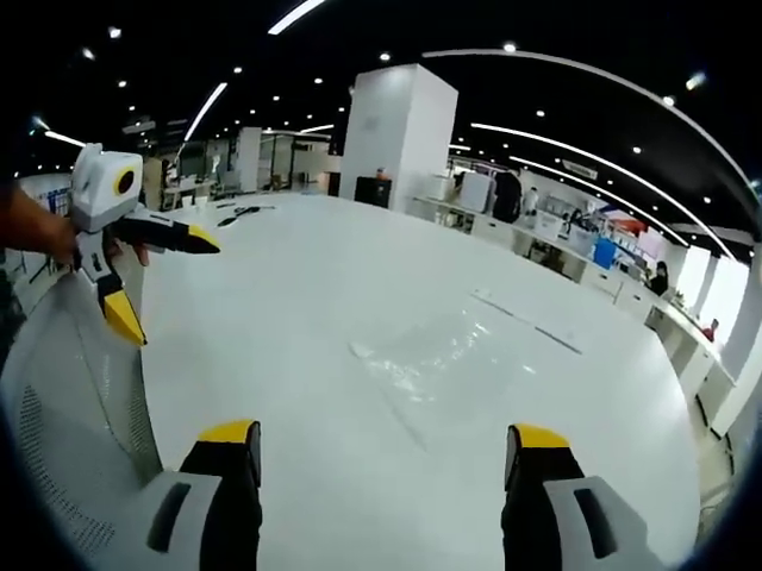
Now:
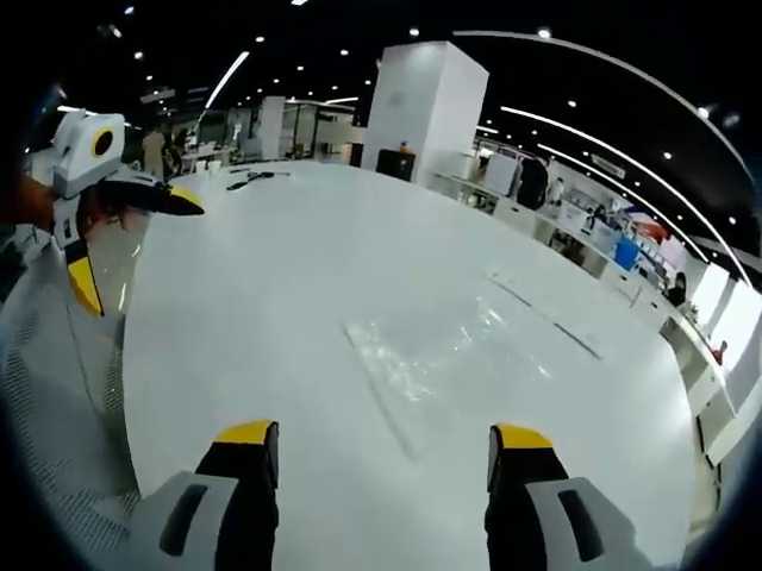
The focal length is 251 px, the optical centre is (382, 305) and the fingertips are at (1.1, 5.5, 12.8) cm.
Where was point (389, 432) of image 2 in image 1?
[403, 429]
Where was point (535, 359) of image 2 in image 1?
[524, 361]
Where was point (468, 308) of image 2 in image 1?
[456, 321]
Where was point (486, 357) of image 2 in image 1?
[477, 362]
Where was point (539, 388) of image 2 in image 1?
[530, 384]
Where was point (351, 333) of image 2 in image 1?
[356, 350]
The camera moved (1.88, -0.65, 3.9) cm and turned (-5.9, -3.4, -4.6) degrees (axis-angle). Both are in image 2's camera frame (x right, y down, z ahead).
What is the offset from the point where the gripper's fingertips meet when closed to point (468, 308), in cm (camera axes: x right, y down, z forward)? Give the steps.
Same point in image 1: (456, 321)
Lens distortion: small
Corrected for the turn = (456, 321) rotated by (5.9, 3.4, 4.6) degrees = (472, 302)
Shift in y = 302 - 308 = -6 px, too small to triangulate
Depth by eye: about 35.5 cm
Right of the camera: about 12.7 cm
Down from the camera: about 0.5 cm
Offset = (right, down, depth) - fingertips = (12.7, 0.5, 35.5) - (1.1, 5.5, 12.8) = (11.6, -5.0, 22.7) cm
Would closing now pinch that exact spot? no
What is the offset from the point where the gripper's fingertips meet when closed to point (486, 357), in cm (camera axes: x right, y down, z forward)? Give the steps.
Same point in image 1: (477, 362)
Lens distortion: too large to triangulate
Depth by eye: about 27.8 cm
Right of the camera: about 12.5 cm
Down from the camera: about 6.2 cm
Offset = (right, down, depth) - fingertips = (12.5, 6.2, 27.8) - (1.1, 5.5, 12.8) = (11.4, 0.7, 15.0) cm
Would closing now pinch that exact spot? no
